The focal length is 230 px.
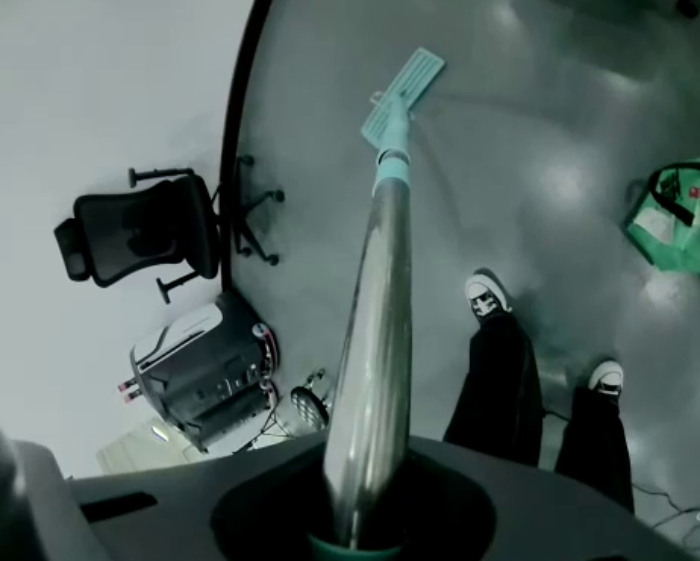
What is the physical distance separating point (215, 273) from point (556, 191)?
1.32 metres

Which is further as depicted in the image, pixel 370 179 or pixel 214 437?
pixel 214 437

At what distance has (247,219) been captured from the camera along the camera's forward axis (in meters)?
1.46

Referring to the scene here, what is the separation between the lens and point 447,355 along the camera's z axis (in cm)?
76.5

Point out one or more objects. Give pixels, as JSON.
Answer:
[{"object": "teal plastic collar", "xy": [352, 560]}]

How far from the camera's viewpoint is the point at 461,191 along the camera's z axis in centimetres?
60.9

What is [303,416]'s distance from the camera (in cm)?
135.5

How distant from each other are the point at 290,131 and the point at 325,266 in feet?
2.19

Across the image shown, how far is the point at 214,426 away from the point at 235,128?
2.42 metres

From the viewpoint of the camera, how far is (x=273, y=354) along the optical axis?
170.6cm

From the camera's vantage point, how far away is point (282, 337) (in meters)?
1.61

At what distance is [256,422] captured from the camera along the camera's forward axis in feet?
7.07

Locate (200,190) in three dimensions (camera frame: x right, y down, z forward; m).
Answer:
(-0.642, -0.402, 0.888)

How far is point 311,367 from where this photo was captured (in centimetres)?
146.8

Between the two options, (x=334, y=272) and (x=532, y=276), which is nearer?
(x=532, y=276)

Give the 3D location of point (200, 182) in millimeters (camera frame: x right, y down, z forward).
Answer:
(-646, -438, 887)

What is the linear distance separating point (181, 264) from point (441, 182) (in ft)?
5.60

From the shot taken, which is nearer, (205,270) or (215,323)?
(205,270)
